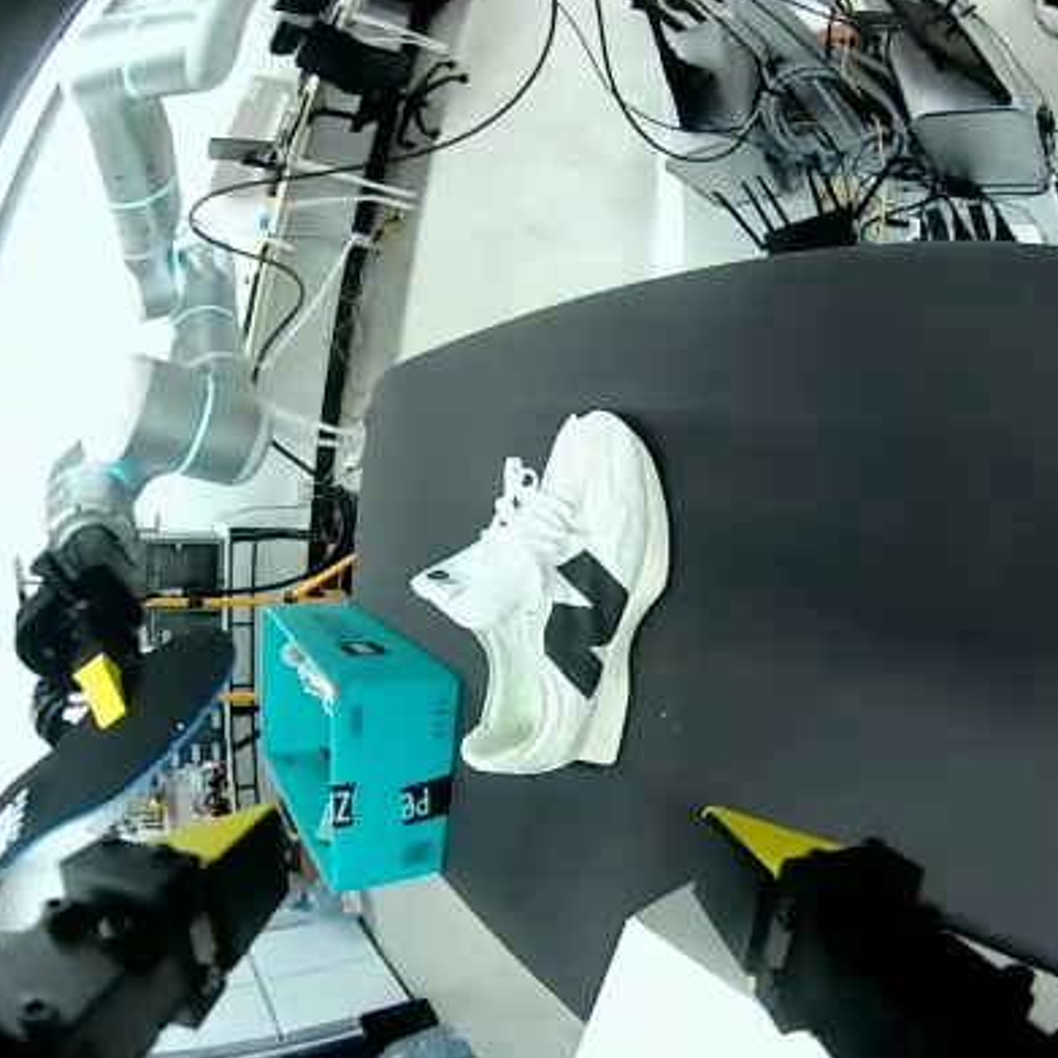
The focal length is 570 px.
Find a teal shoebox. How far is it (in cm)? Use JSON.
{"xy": [358, 759], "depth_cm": 61.3}
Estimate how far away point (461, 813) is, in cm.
67.5
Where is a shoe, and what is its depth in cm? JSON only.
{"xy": [558, 583], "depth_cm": 40.0}
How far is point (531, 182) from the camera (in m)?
1.72
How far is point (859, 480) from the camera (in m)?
0.28
